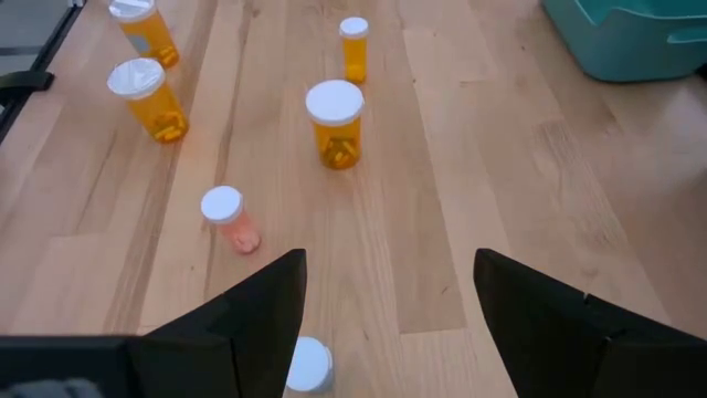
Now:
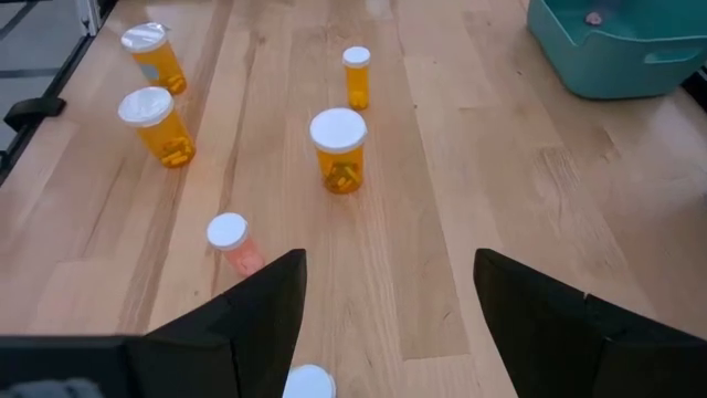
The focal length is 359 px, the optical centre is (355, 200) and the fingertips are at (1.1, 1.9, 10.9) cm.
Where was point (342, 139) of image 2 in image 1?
[339, 112]
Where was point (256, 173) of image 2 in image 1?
[252, 147]
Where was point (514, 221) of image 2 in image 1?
[513, 197]
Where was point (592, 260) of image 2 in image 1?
[591, 235]
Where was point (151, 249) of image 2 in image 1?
[146, 225]
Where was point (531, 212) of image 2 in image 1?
[532, 188]
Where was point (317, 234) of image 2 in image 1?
[314, 210]
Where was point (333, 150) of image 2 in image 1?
[329, 124]
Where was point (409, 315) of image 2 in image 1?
[407, 290]
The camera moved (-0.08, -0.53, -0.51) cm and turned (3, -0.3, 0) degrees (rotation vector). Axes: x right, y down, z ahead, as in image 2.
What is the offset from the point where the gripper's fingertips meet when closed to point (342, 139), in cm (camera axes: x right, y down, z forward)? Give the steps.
Same point in image 1: (339, 112)
Lens distortion: small
Without the rotation = (339, 112) rotated by (-3, 0.3, 0) degrees = (341, 132)
Shift in y = 132 - 139 = -7 px, too small to triangulate
Depth ≈ 27.8 cm
Right of the camera = (x - centre x) × depth / focal length = (342 - 355) × 27.8 / 359 = -1.0 cm
Down from the camera = (y - centre y) × depth / focal length = (139 - 200) × 27.8 / 359 = -4.7 cm
From the fingertips = (right, down, depth) - fingertips = (-1.0, -4.7, 27.8) - (1.1, 1.9, 10.9) = (-2.1, -6.6, 16.9) cm
Would closing now pinch that exact spot? no
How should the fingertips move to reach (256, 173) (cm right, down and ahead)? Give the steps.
Same point in image 1: (252, 147)
Lens distortion: small
Without the rotation = (252, 147) rotated by (-3, 0.3, 0) degrees = (255, 166)
Shift in y = 166 - 173 = -7 px, too small to triangulate
Depth ≈ 34.8 cm
Right of the camera = (x - centre x) × depth / focal length = (256 - 355) × 34.8 / 359 = -9.6 cm
Down from the camera = (y - centre y) × depth / focal length = (173 - 200) × 34.8 / 359 = -2.6 cm
From the fingertips = (right, down, depth) - fingertips = (-9.6, -2.6, 34.8) - (1.1, 1.9, 10.9) = (-10.7, -4.5, 23.9) cm
Would closing now pinch that exact spot? no
